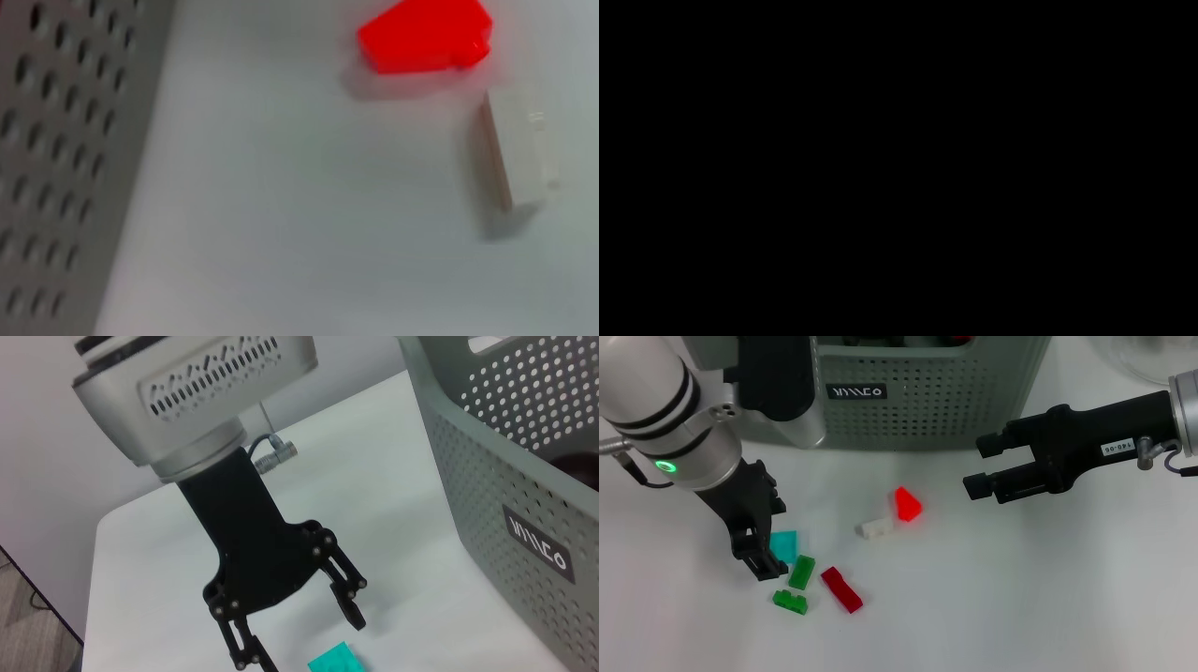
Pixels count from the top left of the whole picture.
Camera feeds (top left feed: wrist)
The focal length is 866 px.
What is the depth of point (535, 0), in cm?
24.3
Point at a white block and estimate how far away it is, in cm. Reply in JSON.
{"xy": [519, 150], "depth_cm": 22.1}
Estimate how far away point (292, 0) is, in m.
0.24
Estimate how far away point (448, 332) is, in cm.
22.5
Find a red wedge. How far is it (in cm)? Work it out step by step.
Pixel: (426, 24)
Edge pixels: (376, 72), (481, 4)
Size in pixels = sqrt((481 - 376)**2 + (72 - 4)**2) = 125 px
Real size ~ 3.4 cm
Depth = focal length * real size / size in pixels = 866 * 3.4 / 125 = 23.6 cm
